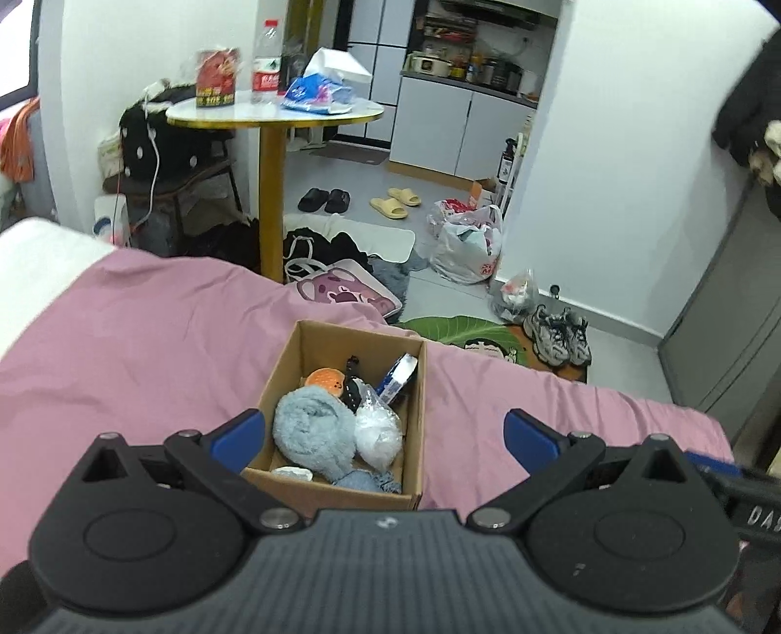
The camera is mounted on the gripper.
[request] If y grows downward from the top of the photo, does the grey plush toy at pixel (313, 423) have a bigger y than the kitchenette at pixel (459, 69)?
[reply] yes
[request] Someone ordered these by distance from the lens, farthest first: the kitchenette at pixel (459, 69), then the grey plush toy at pixel (313, 423). Is that wrong or correct?
[reply] correct
[request] Would a stick that only spans the distance from the camera to the kitchenette at pixel (459, 69) be long enough to touch the grey plush toy at pixel (313, 423) from the camera?
[reply] yes
[request] If a pointer moved straight across the picture from left to right, would it pass the kitchenette at pixel (459, 69) before the grey plush toy at pixel (313, 423)?
[reply] no
[request] If the kitchenette at pixel (459, 69) were turned to face toward the grey plush toy at pixel (313, 423), which way would it face in the image, right or left?
[reply] left
